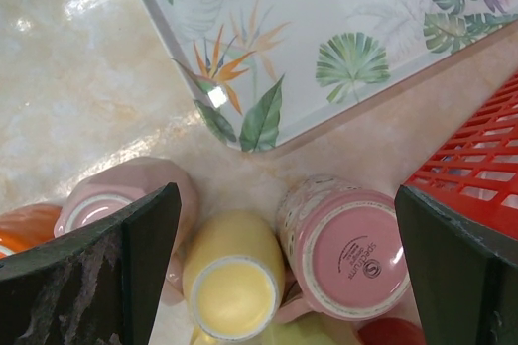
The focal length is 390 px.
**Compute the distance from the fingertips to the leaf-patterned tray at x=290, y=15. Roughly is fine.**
Roughly 24 cm.

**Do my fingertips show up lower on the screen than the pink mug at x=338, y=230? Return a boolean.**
False.

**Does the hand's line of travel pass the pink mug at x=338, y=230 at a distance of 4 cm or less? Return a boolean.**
False

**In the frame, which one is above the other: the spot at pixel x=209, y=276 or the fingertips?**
The fingertips.

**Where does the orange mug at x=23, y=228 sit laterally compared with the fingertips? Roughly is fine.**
18 cm left.

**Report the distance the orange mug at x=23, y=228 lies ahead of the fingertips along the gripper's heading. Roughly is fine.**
Roughly 4 cm.

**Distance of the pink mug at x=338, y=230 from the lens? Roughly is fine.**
Roughly 25 cm.

